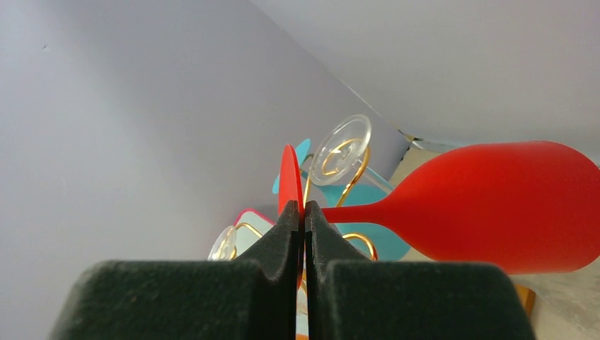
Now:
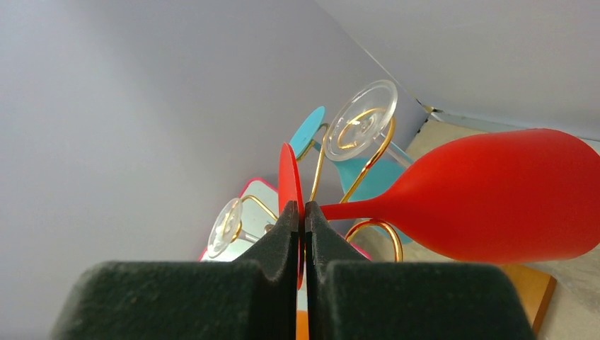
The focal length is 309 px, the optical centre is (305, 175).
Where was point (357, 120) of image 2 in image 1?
[338, 150]
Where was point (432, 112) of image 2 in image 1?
[413, 140]
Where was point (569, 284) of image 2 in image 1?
[547, 296]
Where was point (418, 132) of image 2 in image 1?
[401, 159]
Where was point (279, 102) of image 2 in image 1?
[269, 135]
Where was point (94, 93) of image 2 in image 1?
[93, 131]
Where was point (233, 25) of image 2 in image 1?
[225, 66]
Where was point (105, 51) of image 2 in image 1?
[105, 93]
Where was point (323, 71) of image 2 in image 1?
[310, 106]
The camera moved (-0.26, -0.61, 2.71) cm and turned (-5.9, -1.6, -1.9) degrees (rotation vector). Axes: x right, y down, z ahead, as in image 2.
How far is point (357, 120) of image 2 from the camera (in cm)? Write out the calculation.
Match in image 1: (338, 150)
Lens distortion: small
Without the rotation = (338, 150) rotated by (5.9, 1.6, 1.9) degrees = (349, 119)
Shift in x = 349 − 357 = -8 px, too small to triangulate
Estimated depth ≈ 23.0 cm
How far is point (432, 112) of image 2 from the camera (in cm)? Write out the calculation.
Match in image 1: (413, 140)
Lens distortion: small
Without the rotation = (413, 140) rotated by (5.9, 1.6, 1.9) degrees = (426, 111)
Shift in x = 426 − 432 = -6 px, too small to triangulate
Estimated depth ≈ 69.7 cm
